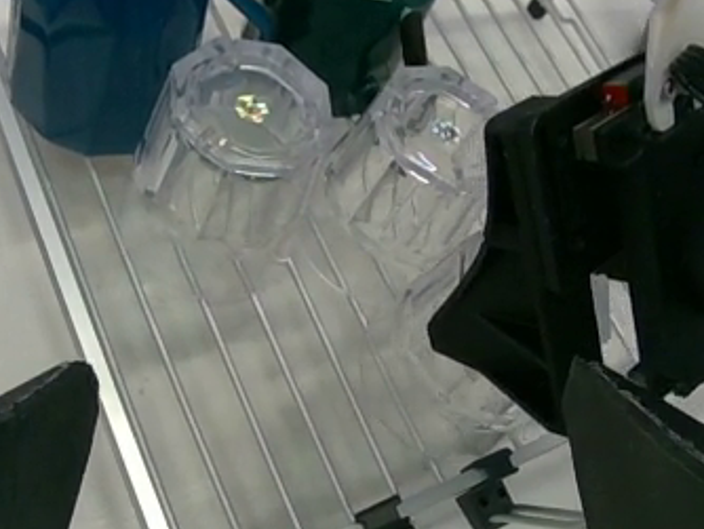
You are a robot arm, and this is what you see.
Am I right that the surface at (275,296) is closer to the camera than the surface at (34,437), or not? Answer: No.
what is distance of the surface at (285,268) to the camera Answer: That's 44.6 cm.
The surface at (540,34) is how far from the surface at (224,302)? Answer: That's roughly 34.0 cm.
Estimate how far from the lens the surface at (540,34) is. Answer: About 61.4 cm from the camera.
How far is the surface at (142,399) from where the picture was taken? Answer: Around 38.7 cm.
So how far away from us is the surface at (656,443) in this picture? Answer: Its depth is about 9.9 cm.
